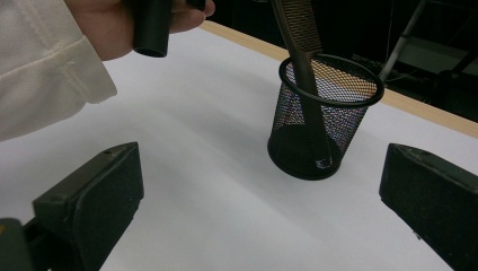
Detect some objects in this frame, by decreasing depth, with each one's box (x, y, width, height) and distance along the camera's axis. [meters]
black mesh pen holder: [267, 54, 117, 127]; 0.241 m
black comb: [272, 0, 59, 167]; 0.220 m

